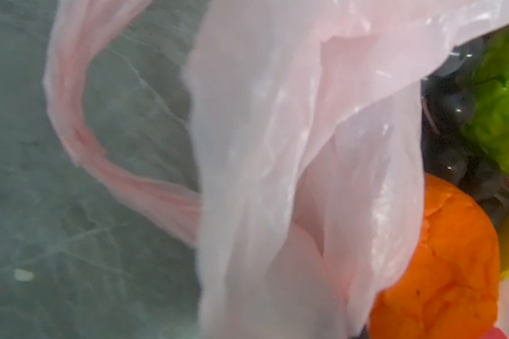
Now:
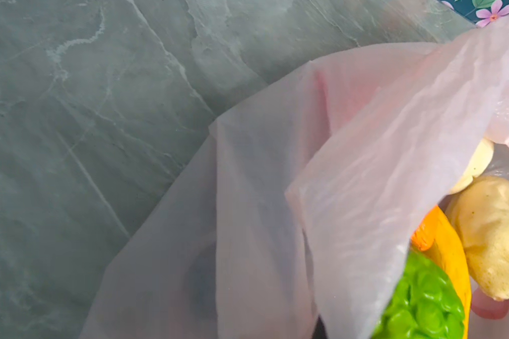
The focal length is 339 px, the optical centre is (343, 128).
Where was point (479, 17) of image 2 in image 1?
out of view
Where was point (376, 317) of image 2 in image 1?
moved
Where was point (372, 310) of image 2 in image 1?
moved
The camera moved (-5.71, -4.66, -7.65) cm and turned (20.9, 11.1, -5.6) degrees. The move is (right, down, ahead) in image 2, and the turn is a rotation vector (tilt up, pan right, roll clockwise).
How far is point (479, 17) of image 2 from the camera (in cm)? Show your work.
In image 1: out of view, so can't triangulate
Estimated depth ≈ 53.1 cm
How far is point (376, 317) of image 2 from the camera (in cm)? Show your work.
In image 1: it moved, so can't triangulate
Estimated depth ≈ 8.2 cm
